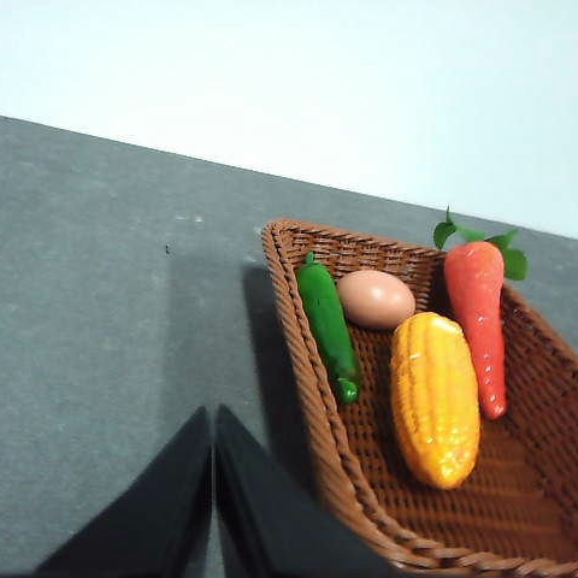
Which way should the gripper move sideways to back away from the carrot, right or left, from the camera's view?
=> Left
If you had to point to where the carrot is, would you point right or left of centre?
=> Right
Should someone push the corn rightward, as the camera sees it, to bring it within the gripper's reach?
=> No
